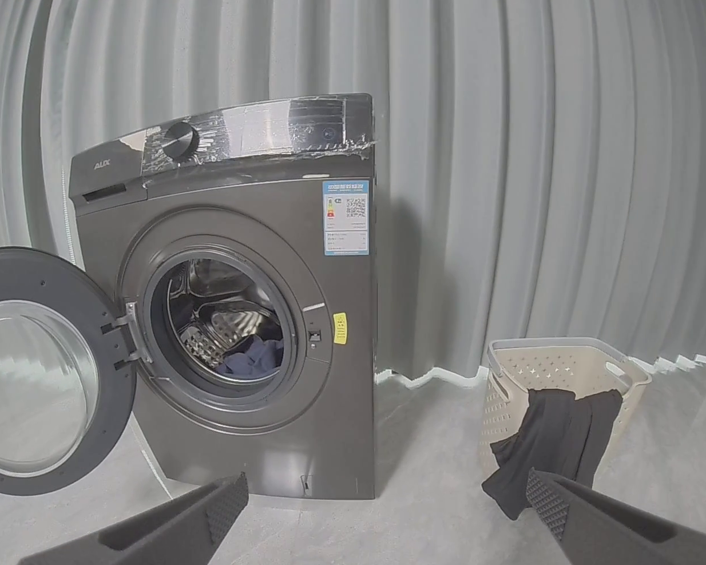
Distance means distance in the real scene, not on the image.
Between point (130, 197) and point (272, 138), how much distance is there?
0.914 ft

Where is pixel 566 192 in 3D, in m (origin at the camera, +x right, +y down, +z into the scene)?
(0.783, -0.364, 0.943)

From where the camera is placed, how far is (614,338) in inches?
42.17

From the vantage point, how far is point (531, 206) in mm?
936

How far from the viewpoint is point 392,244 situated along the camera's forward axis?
105.0 centimetres

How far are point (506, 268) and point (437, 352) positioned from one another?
1.438 feet

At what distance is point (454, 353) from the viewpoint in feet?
3.739

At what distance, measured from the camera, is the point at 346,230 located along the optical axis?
0.450 m

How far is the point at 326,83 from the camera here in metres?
0.928

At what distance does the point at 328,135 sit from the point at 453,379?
104.8cm

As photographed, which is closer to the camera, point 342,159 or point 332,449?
point 342,159

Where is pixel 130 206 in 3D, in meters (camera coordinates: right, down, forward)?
(-0.394, -0.146, 0.465)

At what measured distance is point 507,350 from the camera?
0.705 metres

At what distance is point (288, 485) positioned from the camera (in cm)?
60.6

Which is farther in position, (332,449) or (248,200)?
(332,449)

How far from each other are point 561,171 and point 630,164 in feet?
1.013

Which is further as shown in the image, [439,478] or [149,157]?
[439,478]
